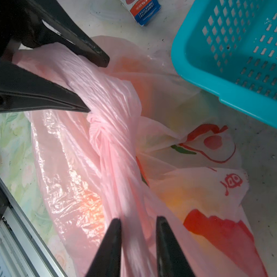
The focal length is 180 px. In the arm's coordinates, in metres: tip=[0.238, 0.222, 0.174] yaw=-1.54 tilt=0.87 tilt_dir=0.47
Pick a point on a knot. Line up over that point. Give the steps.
Knot: pixel (104, 121)
Going straight down, the gripper lands at: (133, 227)
Offset right in the image ≈ -0.016 m
Offset up in the image ≈ 0.054 m
Image right, in the arm's axes = (cos(yaw), sin(yaw)) = (cos(-1.54), sin(-1.54)) = (0.031, -1.000)
Image up, in the arm's axes = (-sin(yaw), cos(yaw)) = (1.000, 0.031)
Move = offset right × image right + offset up × image up = -0.016 × (0.031, -1.000) + 0.054 × (1.000, 0.031) = (0.054, 0.018) m
New position = tip + move = (0.238, 0.222) + (0.054, 0.018) = (0.292, 0.240) m
Length of the move = √(0.054² + 0.018²) = 0.057 m
Lined up before moving (within 0.02 m)? 0.057 ≥ 0.02, so no
